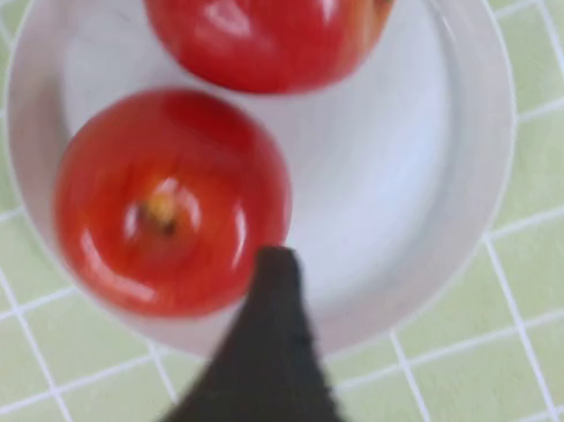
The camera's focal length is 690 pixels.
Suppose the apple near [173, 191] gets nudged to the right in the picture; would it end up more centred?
yes
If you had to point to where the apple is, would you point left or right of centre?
left
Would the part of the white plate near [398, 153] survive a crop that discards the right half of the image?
no
